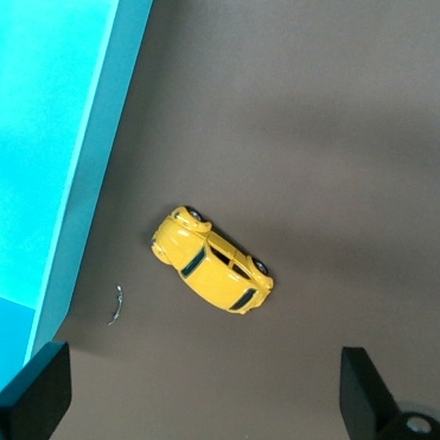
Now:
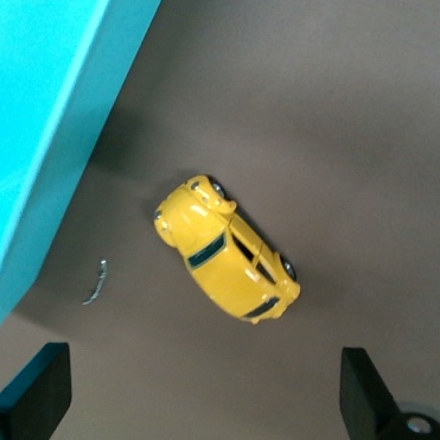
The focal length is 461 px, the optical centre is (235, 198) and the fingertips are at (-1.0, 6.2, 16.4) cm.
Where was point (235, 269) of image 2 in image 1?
[218, 273]
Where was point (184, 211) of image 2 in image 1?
[172, 236]
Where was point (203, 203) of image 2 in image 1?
[185, 227]
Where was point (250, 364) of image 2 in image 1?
[248, 349]
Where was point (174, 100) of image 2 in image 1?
[151, 154]
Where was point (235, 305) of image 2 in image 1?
[223, 301]
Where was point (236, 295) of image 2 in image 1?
[222, 293]
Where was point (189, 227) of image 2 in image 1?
[177, 247]
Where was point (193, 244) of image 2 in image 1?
[183, 260]
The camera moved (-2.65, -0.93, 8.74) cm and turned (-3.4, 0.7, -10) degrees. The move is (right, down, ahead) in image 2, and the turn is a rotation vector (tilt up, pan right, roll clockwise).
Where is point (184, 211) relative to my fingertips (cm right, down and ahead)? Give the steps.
Same point in image 1: (172, 236)
Lens distortion: small
Corrected for the turn = (172, 236) rotated by (3.4, -0.7, 10) degrees = (163, 197)
Disparity in x = 163 - 184 = -21 px
Pixels from centre = 163 - 235 = -72 px
Depth = (focal length * move right - pixels from centre * move ahead) / disparity = (461 * (-2.65) - (-72) * 8.74) / (-21) = (-1221.65 - (-629.28)) / (-21) = -592.37 / (-21) = 28.2 cm
Right of the camera = (x - centre x) * depth / focal length = (184 - 235) * 28.2 / 461 = -3.1 cm
Down from the camera = (y - centre y) * depth / focal length = (211 - 198) * 28.2 / 461 = 0.8 cm
From the fingertips = (right, down, depth) - fingertips = (-3.1, 0.8, 28.2) - (-1.0, 6.2, 16.4) = (-2.1, -5.4, 11.8) cm
Between the fingers? no
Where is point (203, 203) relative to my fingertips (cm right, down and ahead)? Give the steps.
Same point in image 1: (185, 227)
Lens distortion: small
Corrected for the turn = (185, 227) rotated by (3.4, -0.7, 10) degrees = (177, 190)
Disparity in x = 177 - 203 = -26 px
Pixels from centre = 177 - 235 = -58 px
Depth = (focal length * move right - pixels from centre * move ahead) / disparity = (461 * (-2.65) - (-58) * 8.74) / (-26) = (-1221.65 - (-506.92)) / (-26) = -714.73 / (-26) = 27.5 cm
Right of the camera = (x - centre x) * depth / focal length = (203 - 235) * 27.5 / 461 = -1.9 cm
Down from the camera = (y - centre y) * depth / focal length = (203 - 198) * 27.5 / 461 = 0.3 cm
From the fingertips = (right, down, depth) - fingertips = (-1.9, 0.3, 27.5) - (-1.0, 6.2, 16.4) = (-0.9, -5.9, 11.1) cm
Between the fingers? no
